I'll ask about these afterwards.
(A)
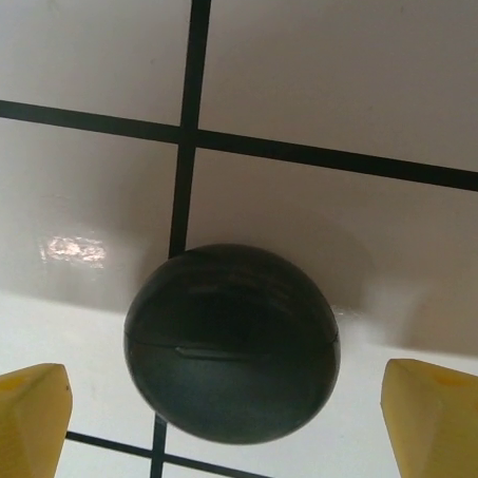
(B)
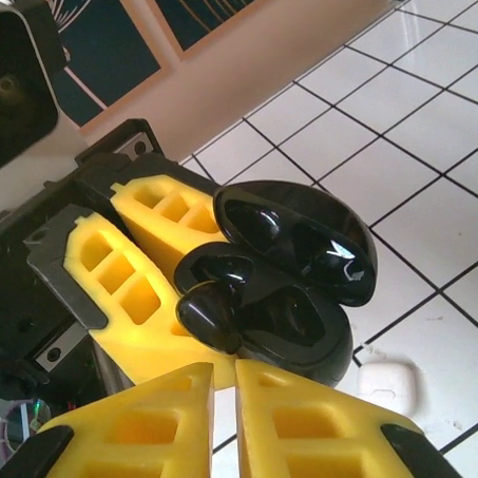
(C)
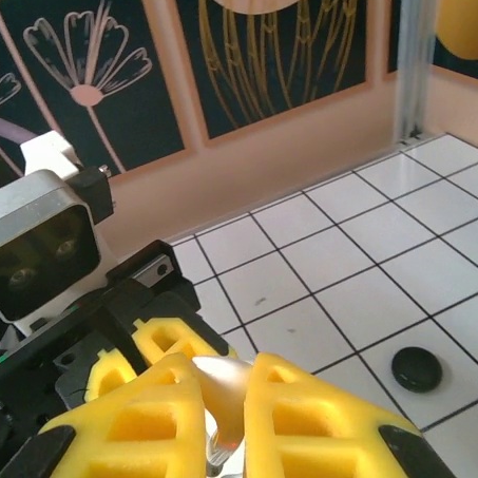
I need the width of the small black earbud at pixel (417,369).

5.0 cm

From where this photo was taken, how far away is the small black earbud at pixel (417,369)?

42.4 cm

